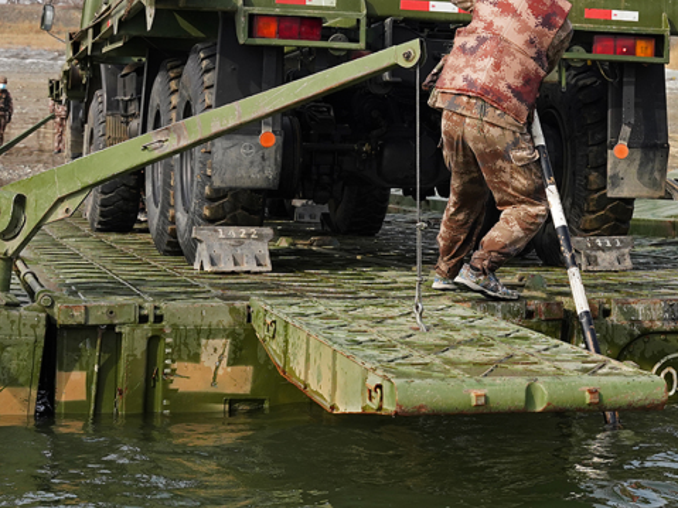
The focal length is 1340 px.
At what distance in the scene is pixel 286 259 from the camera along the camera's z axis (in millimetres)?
7706

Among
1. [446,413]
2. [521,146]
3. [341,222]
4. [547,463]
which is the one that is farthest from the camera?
[341,222]

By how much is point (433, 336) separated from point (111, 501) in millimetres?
1357

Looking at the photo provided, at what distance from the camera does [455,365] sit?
14.5 feet

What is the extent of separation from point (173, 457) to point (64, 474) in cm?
41

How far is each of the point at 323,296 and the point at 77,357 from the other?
1.19 metres

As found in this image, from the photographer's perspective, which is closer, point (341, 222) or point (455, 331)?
point (455, 331)

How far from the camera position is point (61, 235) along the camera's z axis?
9.55m

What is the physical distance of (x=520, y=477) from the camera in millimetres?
4739

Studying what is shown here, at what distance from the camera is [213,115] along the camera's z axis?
5.39m

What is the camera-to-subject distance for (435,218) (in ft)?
36.3

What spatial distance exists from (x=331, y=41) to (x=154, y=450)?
2.54 metres

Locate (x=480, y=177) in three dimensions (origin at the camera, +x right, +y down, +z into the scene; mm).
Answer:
(644, -348, 6076)

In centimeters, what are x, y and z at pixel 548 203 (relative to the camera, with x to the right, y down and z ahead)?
(91, -22, 581)

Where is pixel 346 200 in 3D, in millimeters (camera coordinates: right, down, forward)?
(53, -406, 10071)

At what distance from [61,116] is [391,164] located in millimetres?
10251

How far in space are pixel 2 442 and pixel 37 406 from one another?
0.33m

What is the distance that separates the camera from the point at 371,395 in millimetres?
4116

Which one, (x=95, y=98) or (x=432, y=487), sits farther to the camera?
(x=95, y=98)

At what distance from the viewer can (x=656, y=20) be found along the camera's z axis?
22.7ft

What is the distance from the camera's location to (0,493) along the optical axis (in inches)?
173

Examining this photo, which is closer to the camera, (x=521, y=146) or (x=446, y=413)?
(x=446, y=413)

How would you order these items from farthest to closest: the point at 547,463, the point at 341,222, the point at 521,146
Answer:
the point at 341,222 → the point at 521,146 → the point at 547,463
